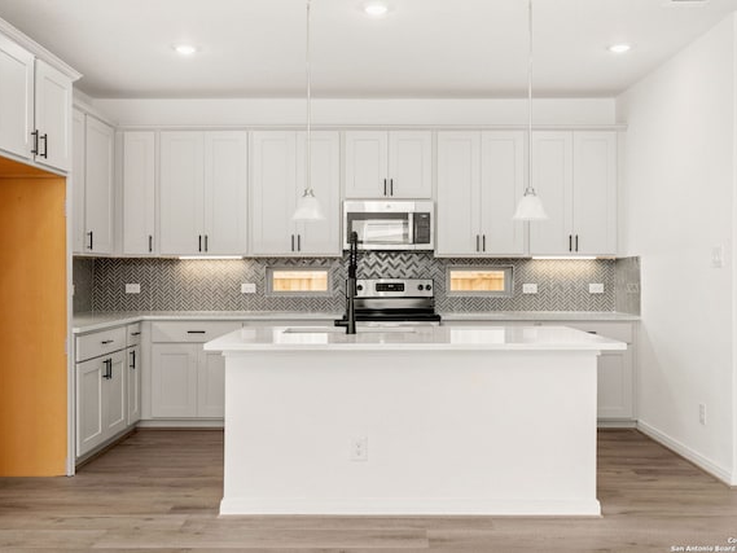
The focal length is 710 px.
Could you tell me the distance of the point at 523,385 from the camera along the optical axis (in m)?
3.53

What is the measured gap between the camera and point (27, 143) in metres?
3.77

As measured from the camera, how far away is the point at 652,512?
3.53 meters

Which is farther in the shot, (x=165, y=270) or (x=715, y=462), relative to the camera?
(x=165, y=270)

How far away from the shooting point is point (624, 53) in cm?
475

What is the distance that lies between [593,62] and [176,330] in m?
3.67

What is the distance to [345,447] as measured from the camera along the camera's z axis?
3.52 meters

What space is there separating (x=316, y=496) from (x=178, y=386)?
237cm

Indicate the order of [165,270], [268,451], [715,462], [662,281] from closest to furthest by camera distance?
[268,451]
[715,462]
[662,281]
[165,270]

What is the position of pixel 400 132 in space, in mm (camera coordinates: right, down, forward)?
(261, -1158, 5696)

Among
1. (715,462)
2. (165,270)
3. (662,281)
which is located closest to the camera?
(715,462)

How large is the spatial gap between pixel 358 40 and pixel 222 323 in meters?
2.39

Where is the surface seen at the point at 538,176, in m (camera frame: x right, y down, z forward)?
(1.36, -0.80, 5.68)

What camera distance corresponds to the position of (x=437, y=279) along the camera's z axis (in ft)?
19.8

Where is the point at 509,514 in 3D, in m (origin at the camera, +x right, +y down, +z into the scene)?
(0.70, 1.17, 3.48)

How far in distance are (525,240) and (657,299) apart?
1115mm

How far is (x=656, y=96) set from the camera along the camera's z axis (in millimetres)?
5123

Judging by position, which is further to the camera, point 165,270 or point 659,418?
point 165,270

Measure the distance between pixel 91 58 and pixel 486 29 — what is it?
2.69 metres

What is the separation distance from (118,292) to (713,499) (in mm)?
4700

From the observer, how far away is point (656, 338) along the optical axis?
5.14 metres

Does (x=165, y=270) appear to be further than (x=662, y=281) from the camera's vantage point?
Yes

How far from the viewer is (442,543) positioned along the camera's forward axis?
10.3 feet
